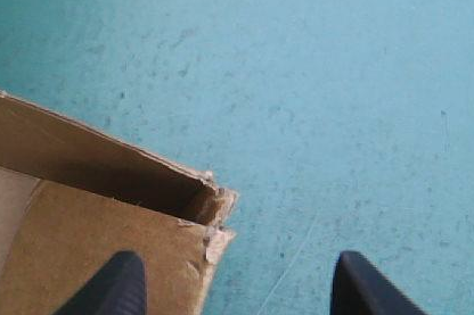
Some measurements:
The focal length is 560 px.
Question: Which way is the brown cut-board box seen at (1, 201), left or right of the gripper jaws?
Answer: Looks like left.

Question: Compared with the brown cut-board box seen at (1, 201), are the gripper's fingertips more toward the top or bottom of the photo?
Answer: The gripper's fingertips are closer to the bottom edge than the brown cut-board box seen at (1, 201).

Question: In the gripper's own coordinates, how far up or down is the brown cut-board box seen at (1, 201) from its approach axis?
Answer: It's 4.3 centimeters down.

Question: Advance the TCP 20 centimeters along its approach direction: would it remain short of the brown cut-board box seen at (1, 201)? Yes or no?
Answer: No.

